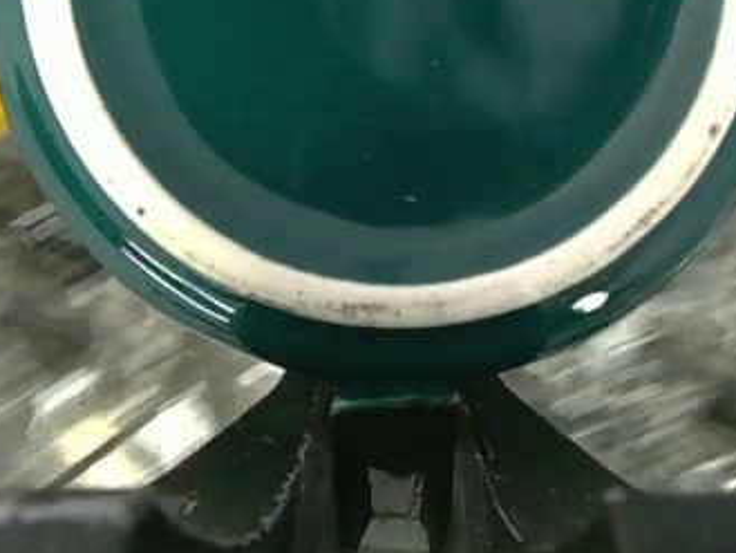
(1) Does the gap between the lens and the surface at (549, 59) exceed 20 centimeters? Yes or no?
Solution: no
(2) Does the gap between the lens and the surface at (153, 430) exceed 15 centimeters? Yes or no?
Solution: yes
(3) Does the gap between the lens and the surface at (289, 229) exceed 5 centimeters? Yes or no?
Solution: yes
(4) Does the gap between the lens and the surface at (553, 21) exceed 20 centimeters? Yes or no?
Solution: no
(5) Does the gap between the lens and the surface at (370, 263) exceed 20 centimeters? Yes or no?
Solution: no
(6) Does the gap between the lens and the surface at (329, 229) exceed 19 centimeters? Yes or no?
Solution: no
